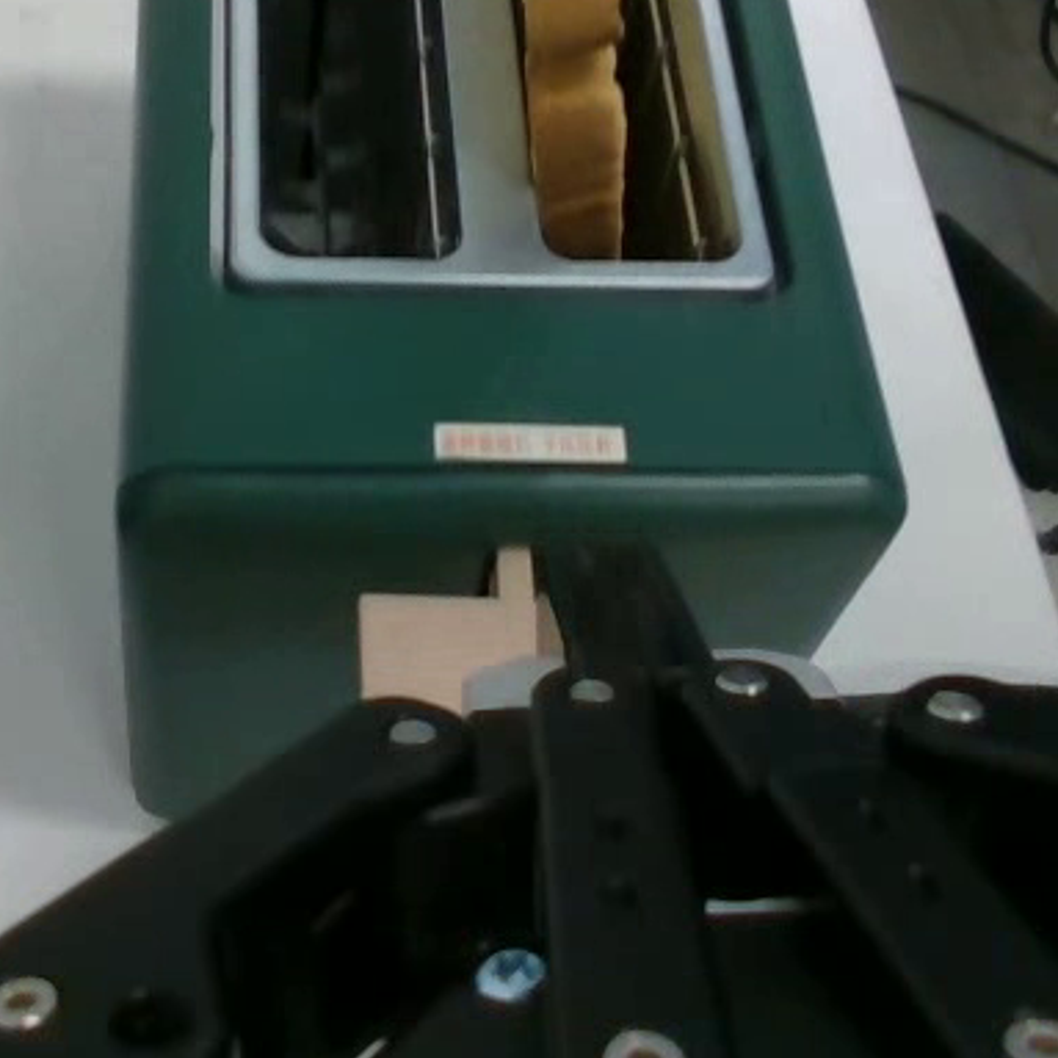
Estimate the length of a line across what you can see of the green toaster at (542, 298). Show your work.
Physical size ≈ 12.1 cm
Opposite edges: (131, 298), (854, 298)
Apparent size = 854 - 131 = 723 px
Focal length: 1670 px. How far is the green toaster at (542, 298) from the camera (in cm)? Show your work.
Depth = focal length * physical size / apparent size = 1670 * 12.1 / 723 = 27.9 cm
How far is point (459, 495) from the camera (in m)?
0.256
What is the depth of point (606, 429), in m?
0.263
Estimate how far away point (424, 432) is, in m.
0.261
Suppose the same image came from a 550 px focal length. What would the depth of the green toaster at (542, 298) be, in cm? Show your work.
Depth = focal length * physical size / apparent size = 550 * 12.1 / 723 = 9.2 cm
